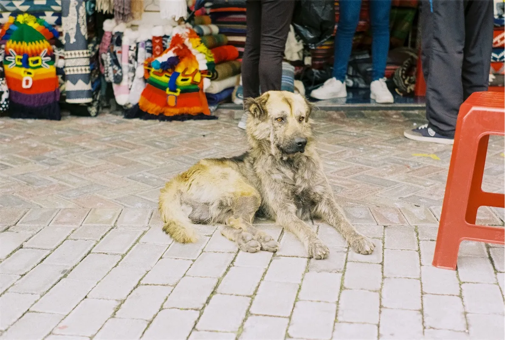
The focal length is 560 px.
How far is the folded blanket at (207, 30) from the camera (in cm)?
667.2
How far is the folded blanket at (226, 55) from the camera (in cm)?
693.8
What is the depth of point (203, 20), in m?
6.832
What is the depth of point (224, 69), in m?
6.855
